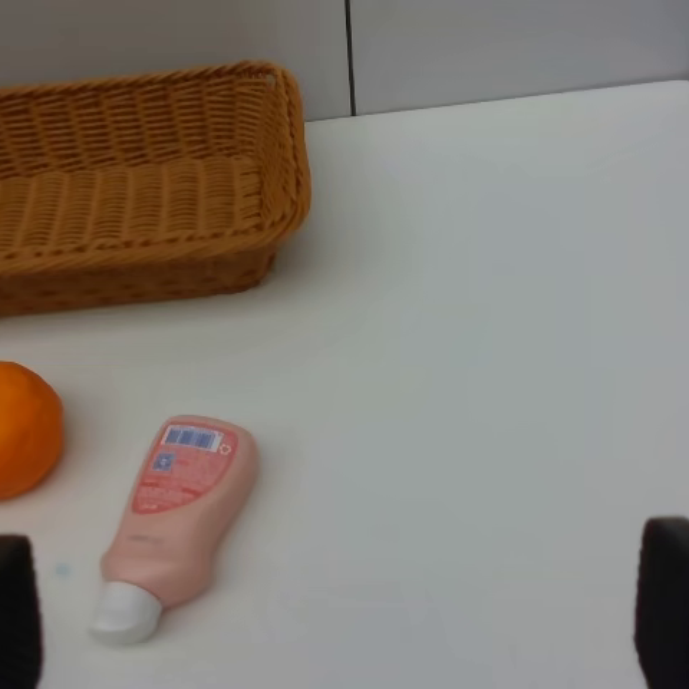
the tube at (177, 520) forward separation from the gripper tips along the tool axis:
23 centimeters
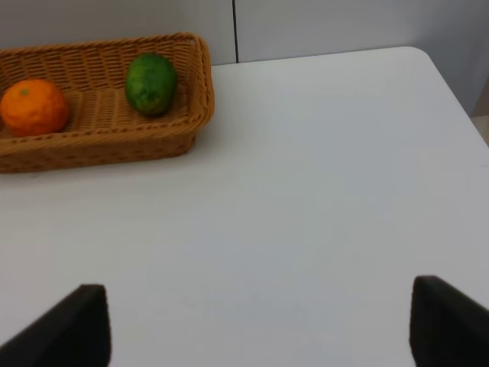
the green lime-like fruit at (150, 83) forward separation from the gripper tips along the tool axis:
39 centimeters
